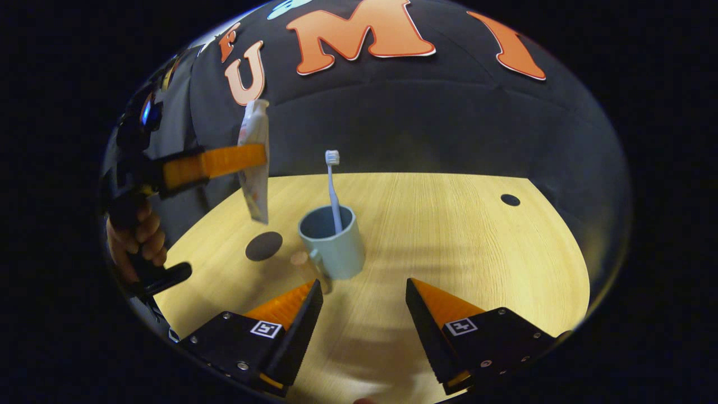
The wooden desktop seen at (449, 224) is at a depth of 12.6 inches.
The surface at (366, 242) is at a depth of 13.0 inches.
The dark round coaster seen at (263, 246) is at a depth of 14.3 inches.
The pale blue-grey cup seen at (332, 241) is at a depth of 8.3 inches.
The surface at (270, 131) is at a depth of 22.5 inches.
